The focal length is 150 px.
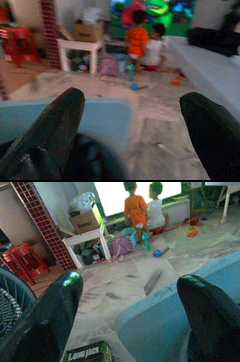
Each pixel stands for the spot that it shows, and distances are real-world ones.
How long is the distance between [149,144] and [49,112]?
1.065 metres

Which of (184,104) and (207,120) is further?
(184,104)

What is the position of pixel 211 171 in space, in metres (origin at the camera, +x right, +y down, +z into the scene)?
(0.043, 0.039, 0.071)

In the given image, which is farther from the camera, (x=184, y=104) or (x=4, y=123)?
(x=4, y=123)

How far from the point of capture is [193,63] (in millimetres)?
416

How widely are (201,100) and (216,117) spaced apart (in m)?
0.015

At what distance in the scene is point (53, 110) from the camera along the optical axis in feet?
0.226

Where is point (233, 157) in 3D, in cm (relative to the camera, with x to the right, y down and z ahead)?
(4.6, 2.8, 6.2)

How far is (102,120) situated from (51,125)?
0.351 m

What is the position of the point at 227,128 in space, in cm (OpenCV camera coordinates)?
(4.5, 1.6, 6.3)

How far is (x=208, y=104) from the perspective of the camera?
7.8cm

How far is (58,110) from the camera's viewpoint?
0.070 m

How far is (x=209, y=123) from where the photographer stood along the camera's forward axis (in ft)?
0.239

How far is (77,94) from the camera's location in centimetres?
9.0

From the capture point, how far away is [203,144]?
7.7cm

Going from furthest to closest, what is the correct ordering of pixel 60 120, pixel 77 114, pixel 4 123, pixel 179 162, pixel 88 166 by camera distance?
1. pixel 179 162
2. pixel 4 123
3. pixel 88 166
4. pixel 77 114
5. pixel 60 120

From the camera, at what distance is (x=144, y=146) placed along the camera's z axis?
1022 millimetres

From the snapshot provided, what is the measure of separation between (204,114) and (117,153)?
261 millimetres

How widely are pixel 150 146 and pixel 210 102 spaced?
1031 millimetres

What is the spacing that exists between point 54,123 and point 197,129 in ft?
0.237

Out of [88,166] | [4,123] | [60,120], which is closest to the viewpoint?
[60,120]

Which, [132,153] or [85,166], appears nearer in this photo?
[85,166]

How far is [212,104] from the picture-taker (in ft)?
0.254
